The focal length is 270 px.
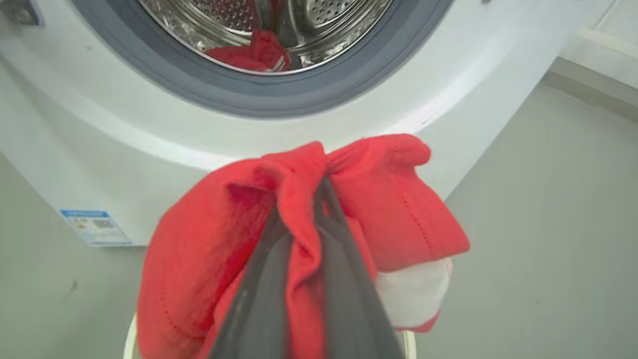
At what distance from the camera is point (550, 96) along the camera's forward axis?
116.5 centimetres

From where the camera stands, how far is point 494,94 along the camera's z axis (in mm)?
296

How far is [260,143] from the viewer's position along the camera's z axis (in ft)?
1.11

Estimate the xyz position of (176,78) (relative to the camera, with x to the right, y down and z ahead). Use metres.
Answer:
(-0.145, -0.103, 0.265)

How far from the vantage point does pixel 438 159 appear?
369 mm

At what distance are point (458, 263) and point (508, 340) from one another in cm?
15.1

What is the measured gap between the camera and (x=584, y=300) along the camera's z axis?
556 mm

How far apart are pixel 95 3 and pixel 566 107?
1547 mm

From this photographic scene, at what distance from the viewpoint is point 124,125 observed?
0.29 metres

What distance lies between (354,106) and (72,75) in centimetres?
29.3

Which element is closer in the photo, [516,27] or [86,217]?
[516,27]

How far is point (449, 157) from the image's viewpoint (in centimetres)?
37.1

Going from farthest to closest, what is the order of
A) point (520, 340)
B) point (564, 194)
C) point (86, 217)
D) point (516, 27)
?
point (564, 194) > point (520, 340) > point (86, 217) > point (516, 27)

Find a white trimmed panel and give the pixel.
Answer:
[414,294]

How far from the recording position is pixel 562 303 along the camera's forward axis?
1.787ft

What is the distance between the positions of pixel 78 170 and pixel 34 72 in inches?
5.07

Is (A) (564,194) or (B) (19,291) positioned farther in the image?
(A) (564,194)

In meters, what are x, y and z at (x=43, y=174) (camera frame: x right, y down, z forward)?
(-0.347, -0.006, 0.319)
